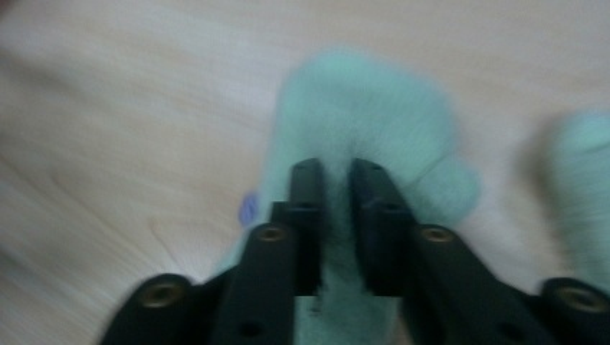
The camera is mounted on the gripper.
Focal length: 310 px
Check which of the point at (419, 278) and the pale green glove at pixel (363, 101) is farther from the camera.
It's the pale green glove at pixel (363, 101).
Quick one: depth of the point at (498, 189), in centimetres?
About 12.3 cm.
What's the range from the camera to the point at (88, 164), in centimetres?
Maybe 14.7 cm.
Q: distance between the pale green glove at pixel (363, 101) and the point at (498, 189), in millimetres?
Just about 71 mm.
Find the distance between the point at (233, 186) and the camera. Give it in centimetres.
Maybe 13.6 cm.
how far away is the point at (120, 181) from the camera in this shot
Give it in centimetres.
14.2 cm or so.
